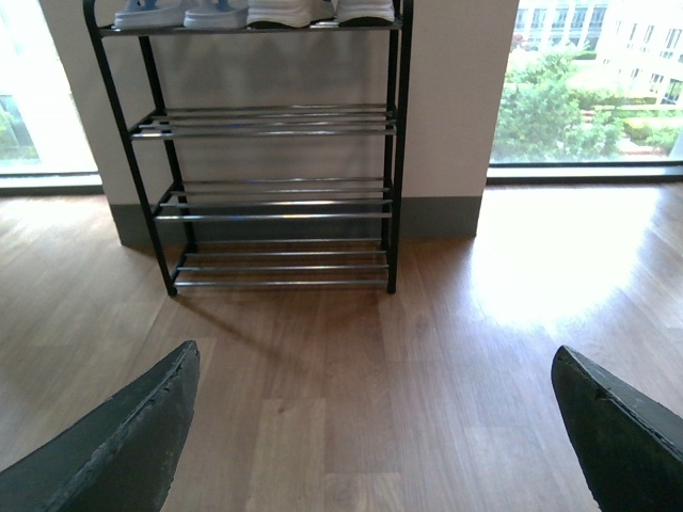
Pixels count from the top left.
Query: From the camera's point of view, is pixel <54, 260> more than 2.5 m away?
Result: No
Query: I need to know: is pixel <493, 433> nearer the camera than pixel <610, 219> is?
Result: Yes
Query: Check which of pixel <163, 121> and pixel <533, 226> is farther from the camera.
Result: Pixel <533, 226>
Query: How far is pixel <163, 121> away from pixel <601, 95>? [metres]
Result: ~1.339 m
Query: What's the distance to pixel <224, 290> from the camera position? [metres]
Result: ~0.992 m
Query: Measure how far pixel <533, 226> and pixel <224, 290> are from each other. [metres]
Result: ~0.882 m
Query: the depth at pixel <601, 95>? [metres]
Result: ~1.377 m
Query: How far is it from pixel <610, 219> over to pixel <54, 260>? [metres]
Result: ~1.583 m
